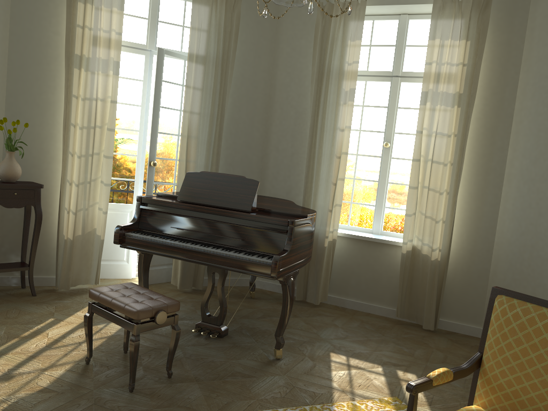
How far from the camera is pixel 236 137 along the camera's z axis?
18.6 feet

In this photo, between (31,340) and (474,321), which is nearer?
(31,340)

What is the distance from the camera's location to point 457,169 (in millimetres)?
4840

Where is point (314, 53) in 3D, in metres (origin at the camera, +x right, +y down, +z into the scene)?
(0.46, -1.71, 5.34)

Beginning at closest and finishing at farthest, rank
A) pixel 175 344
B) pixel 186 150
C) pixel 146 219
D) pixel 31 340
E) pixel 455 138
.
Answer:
1. pixel 175 344
2. pixel 31 340
3. pixel 146 219
4. pixel 455 138
5. pixel 186 150

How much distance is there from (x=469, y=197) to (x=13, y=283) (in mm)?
4836

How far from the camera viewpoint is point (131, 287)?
349cm

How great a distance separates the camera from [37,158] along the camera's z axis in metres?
4.93

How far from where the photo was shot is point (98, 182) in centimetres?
510

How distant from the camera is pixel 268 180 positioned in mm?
5820

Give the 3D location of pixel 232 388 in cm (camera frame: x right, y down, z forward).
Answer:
(-29, 127, 328)

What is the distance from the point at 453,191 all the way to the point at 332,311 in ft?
5.99

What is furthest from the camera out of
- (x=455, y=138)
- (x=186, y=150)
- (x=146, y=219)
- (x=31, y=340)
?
(x=186, y=150)

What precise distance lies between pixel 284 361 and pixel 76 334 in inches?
68.2

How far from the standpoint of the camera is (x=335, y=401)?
10.7 feet

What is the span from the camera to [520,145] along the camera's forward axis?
463 cm

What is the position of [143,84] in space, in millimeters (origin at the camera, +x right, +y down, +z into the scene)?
(-1511, -1399, 5502)

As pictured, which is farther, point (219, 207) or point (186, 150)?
point (186, 150)

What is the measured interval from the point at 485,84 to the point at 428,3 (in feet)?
3.46

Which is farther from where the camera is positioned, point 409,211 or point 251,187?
point 409,211

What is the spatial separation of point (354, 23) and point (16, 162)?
147 inches

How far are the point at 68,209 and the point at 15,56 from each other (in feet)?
5.27

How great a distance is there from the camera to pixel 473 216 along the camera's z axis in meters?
4.91
